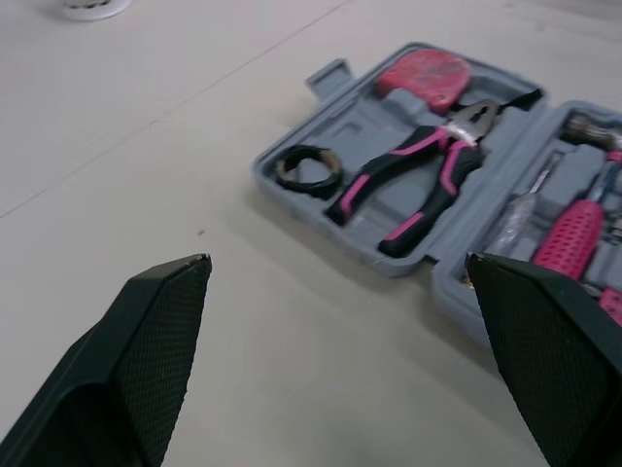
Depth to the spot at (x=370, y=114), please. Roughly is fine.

about 28 centimetres

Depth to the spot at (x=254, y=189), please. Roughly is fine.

about 25 centimetres

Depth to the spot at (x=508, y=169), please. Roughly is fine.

about 23 centimetres

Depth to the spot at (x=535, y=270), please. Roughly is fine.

about 8 centimetres

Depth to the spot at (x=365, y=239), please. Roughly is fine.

about 21 centimetres

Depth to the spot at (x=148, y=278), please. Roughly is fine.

about 7 centimetres

